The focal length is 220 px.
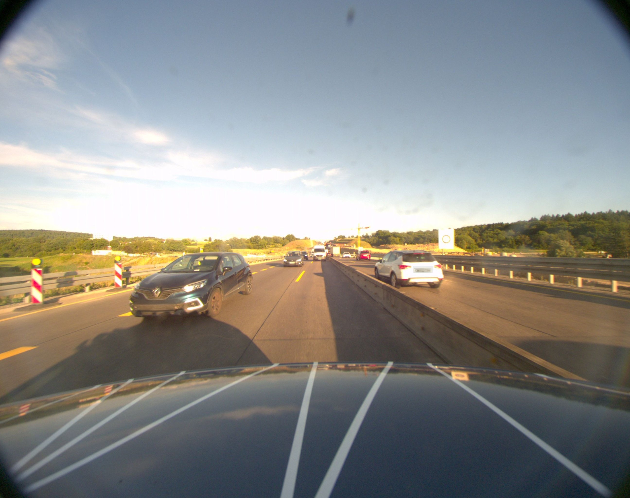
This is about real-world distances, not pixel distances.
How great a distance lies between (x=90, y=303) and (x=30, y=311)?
1429 mm

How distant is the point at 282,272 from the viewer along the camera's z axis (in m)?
17.5

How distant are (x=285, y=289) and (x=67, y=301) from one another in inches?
297

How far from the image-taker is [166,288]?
482cm

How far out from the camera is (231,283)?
637cm

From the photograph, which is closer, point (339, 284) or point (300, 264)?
point (339, 284)

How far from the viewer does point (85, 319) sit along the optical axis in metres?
5.78

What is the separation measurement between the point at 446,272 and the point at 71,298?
45.1ft

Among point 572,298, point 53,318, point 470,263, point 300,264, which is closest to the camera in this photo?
point 53,318

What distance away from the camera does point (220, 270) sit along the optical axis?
600 cm

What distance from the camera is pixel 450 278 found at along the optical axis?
21.0 ft

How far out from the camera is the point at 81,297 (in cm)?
864

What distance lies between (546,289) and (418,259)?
6.34 metres

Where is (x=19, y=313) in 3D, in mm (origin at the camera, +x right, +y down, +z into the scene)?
(-8423, 1757, 6288)

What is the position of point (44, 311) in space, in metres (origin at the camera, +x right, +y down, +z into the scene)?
(-8.04, 1.76, 6.54)

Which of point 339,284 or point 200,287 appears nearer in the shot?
point 200,287

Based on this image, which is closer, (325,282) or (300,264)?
(325,282)

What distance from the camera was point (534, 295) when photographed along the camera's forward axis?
7905 millimetres

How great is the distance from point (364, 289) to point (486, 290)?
5038 millimetres

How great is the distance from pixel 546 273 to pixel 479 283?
2397 millimetres

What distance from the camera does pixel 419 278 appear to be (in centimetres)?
655

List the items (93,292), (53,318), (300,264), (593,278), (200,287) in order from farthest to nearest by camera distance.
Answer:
(300,264) → (93,292) → (593,278) → (53,318) → (200,287)

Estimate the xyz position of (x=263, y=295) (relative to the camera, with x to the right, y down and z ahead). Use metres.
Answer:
(-2.01, 1.68, 8.41)
